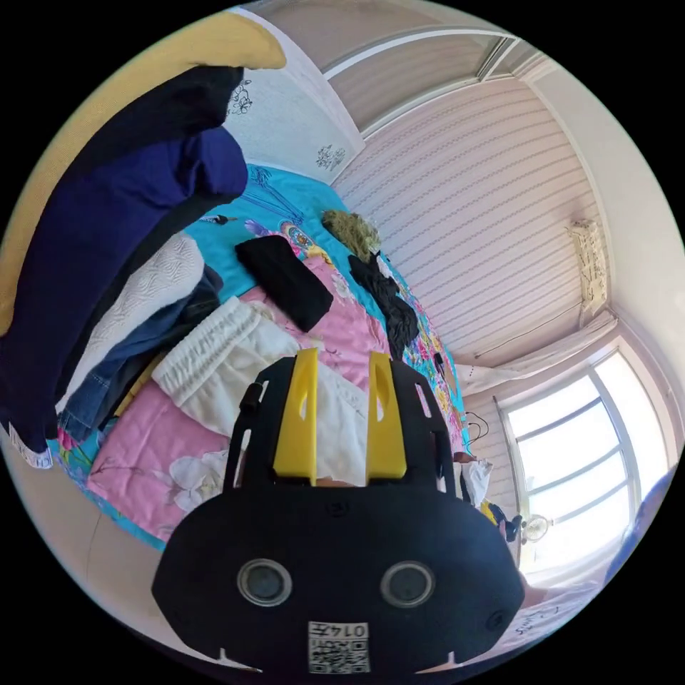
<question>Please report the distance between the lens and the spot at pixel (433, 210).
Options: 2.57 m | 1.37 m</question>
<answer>1.37 m</answer>
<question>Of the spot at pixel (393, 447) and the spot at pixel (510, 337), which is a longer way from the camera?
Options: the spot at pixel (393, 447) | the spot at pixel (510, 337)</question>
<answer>the spot at pixel (510, 337)</answer>
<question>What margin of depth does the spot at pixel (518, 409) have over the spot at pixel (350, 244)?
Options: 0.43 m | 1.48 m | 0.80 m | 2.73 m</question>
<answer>0.80 m</answer>
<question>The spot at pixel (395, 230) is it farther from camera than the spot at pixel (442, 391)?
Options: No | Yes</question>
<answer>Yes</answer>
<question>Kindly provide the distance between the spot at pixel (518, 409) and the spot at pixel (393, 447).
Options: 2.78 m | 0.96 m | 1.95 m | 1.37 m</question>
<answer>2.78 m</answer>
